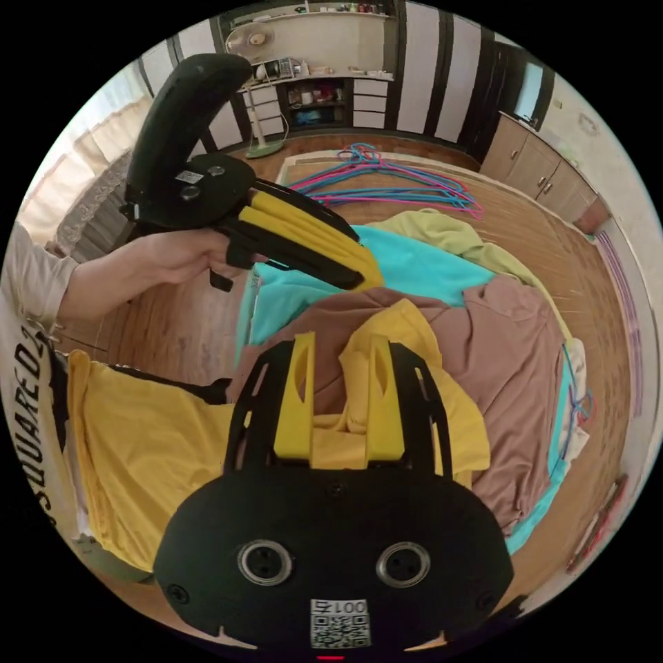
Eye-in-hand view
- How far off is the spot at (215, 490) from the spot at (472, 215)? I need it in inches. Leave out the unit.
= 22.0
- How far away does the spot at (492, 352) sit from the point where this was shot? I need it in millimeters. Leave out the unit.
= 200
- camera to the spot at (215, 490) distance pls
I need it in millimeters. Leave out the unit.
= 40
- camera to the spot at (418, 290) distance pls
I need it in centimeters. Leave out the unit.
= 23.7
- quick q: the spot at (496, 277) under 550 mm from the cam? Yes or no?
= Yes.
